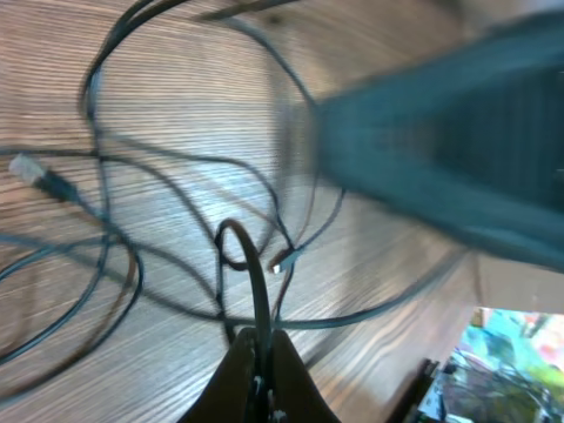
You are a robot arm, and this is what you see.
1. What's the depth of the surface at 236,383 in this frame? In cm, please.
about 6.4 centimetres
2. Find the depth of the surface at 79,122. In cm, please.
about 19.9 centimetres
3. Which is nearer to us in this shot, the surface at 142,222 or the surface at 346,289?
the surface at 142,222
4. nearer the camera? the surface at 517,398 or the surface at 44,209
the surface at 44,209
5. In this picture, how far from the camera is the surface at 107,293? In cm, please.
about 20.9 centimetres
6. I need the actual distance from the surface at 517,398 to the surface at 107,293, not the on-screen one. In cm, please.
about 265.8 centimetres
